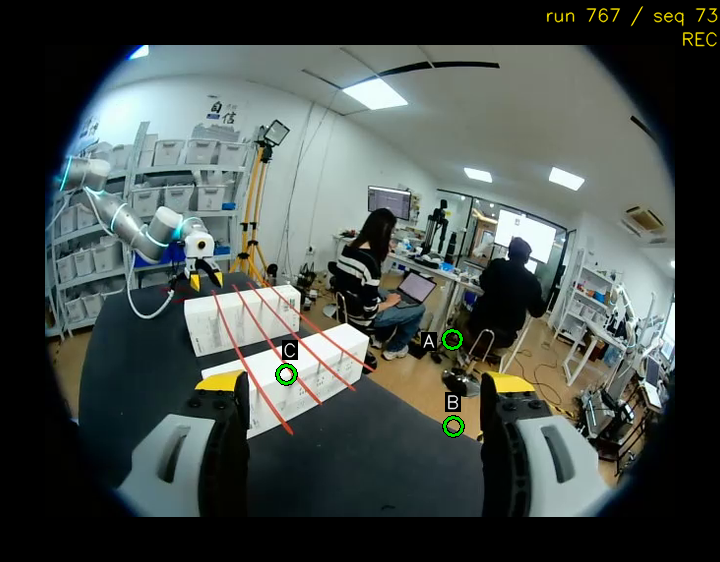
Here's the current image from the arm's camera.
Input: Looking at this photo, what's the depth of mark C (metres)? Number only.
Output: 0.24
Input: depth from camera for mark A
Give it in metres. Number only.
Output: 2.14
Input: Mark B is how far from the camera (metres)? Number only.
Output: 1.05
